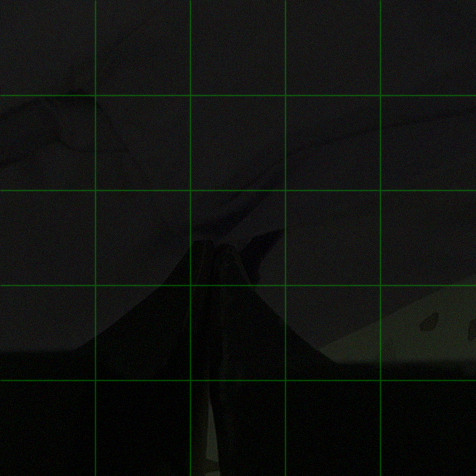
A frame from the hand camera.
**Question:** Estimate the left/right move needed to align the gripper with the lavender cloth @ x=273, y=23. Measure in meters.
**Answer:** right by 0.019

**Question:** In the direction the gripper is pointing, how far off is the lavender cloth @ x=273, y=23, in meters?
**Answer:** 0.063

